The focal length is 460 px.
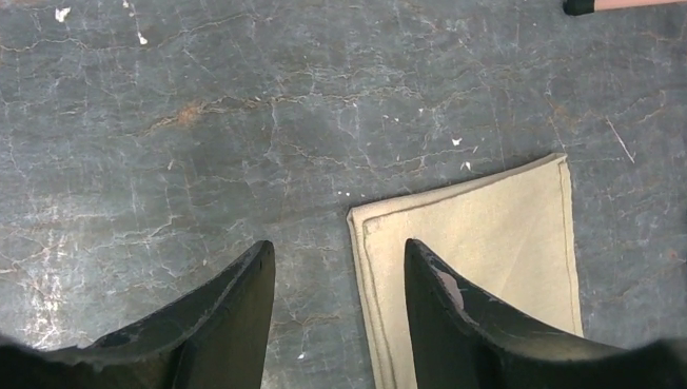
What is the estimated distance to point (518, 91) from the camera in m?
0.443

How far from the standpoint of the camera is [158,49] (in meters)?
0.307

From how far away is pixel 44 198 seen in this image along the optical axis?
0.923ft

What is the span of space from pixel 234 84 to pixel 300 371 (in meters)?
0.223

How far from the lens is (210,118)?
1.057 ft

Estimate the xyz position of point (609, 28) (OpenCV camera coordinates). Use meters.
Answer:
(0.293, -0.182, 0.498)

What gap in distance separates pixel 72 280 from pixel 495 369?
301mm

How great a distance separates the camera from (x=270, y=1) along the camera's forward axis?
338 mm

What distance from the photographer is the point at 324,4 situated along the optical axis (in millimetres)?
356

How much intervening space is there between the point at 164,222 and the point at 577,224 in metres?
0.410

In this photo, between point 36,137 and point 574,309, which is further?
point 574,309

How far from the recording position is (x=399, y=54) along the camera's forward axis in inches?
15.19

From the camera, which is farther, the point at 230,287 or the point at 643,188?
the point at 643,188

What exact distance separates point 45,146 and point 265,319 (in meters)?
0.233

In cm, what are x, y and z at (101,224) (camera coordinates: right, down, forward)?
(-15.7, 1.9, 29.5)

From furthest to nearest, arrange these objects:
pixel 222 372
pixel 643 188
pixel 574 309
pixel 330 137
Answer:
pixel 643 188
pixel 574 309
pixel 330 137
pixel 222 372

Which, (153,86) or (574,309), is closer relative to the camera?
(153,86)

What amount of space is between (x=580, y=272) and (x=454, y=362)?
47.0cm

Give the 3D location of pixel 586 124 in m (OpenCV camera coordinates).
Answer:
(0.260, -0.074, 0.485)

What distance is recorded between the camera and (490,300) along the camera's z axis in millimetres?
96

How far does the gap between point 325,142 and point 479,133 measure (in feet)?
0.514

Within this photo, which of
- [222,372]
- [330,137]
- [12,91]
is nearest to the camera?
[222,372]

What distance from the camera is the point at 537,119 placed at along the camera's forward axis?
455 mm
